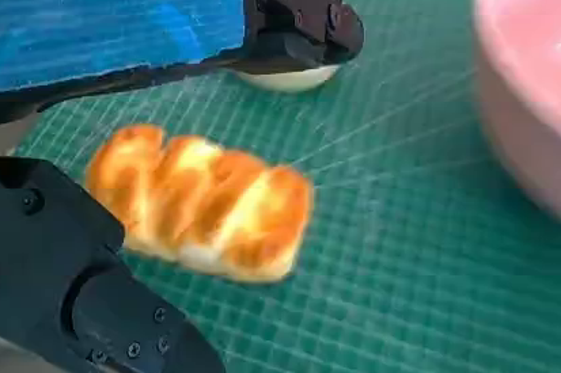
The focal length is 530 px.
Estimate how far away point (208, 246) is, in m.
0.24
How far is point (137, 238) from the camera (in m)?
0.25
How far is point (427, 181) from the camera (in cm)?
29.4
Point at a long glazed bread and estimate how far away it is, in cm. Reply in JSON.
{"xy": [201, 204], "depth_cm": 24.3}
